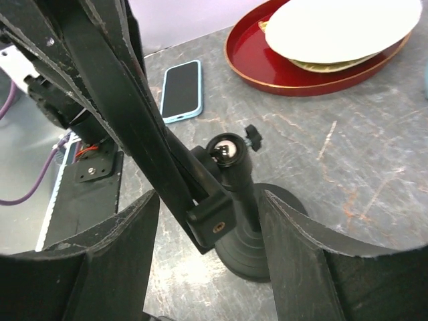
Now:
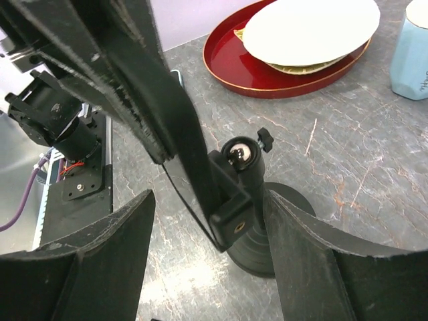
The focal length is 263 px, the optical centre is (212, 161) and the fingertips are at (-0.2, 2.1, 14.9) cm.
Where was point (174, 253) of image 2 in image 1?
[172, 245]
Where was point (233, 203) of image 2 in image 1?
[210, 201]
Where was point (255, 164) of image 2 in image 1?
[241, 162]
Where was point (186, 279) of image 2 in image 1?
[179, 273]
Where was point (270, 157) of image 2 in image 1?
[279, 157]
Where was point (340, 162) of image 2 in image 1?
[355, 170]
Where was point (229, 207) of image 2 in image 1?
[206, 205]
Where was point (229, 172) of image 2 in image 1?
[211, 169]
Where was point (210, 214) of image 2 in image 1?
[186, 211]
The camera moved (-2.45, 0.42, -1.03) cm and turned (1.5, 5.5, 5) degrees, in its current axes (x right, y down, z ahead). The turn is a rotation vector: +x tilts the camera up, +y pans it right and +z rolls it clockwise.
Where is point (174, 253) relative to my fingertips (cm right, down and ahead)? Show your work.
Same point in image 1: (172, 245)
Lens distortion: small
Corrected for the turn = (172, 245) rotated by (-1.5, -5.5, -5) degrees = (153, 259)
Parallax in x = 153 - 174 = -21 px
Pixels from centre = 153 - 212 = -59 px
Depth = (focal length * move right - pixels from centre * move ahead) / parallax = (263 * (-2.45) - (-59) * (-1.03)) / (-21) = (-644.35 - 60.77) / (-21) = -705.12 / (-21) = 33.6 cm
Right of the camera ~ -4.9 cm
Down from the camera ~ 11.9 cm
From the fingertips = (right, down, depth) - fingertips = (-4.9, 11.9, 33.6) - (-0.2, 2.1, 14.9) = (-4.7, 9.8, 18.7) cm
If I closed now, would that point be between the fingertips? no
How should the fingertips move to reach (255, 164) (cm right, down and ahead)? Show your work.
Same point in image 1: (241, 162)
Lens distortion: small
Corrected for the turn = (241, 162) rotated by (-1.5, -5.5, -5) degrees = (216, 167)
Parallax in x = 216 - 255 = -39 px
Pixels from centre = 216 - 212 = 4 px
Depth = (focal length * move right - pixels from centre * move ahead) / parallax = (263 * (-2.45) - 4 * (-1.03)) / (-39) = (-644.35 - (-4.12)) / (-39) = -640.23 / (-39) = 16.4 cm
Right of the camera = (x - centre x) * depth / focal length = (255 - 212) * 16.4 / 263 = 2.7 cm
Down from the camera = (y - centre y) * depth / focal length = (164 - 161) * 16.4 / 263 = 0.2 cm
From the fingertips = (right, down, depth) - fingertips = (2.7, 0.2, 16.4) - (-0.2, 2.1, 14.9) = (2.9, -1.9, 1.5) cm
If I closed now, would that point be between the fingertips? no
